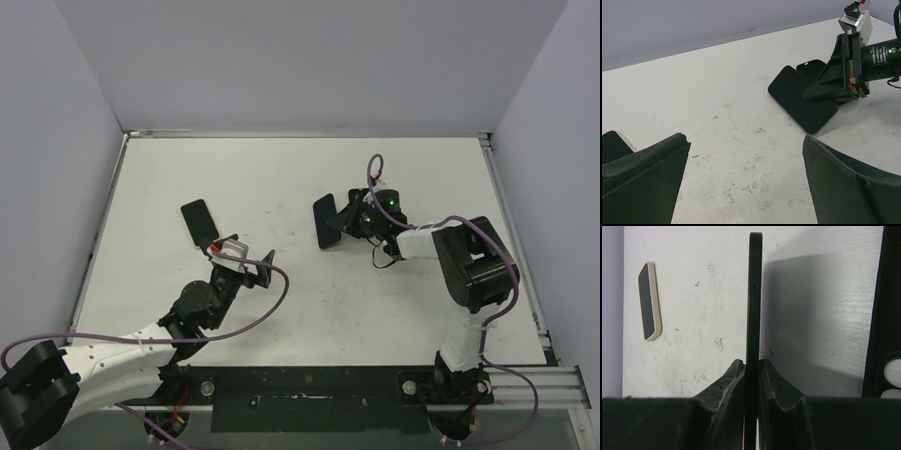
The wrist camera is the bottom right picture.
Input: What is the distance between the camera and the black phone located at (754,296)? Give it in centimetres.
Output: About 11.5 centimetres.
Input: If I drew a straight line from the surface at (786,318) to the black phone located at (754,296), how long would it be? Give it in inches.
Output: About 2.4 inches.
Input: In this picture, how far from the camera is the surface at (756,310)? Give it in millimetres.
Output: About 116 millimetres.
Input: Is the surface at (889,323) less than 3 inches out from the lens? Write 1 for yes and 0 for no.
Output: 0
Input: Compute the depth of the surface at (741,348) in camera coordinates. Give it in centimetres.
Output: About 21.3 centimetres.
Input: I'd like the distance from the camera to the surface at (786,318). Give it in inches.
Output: About 6.7 inches.
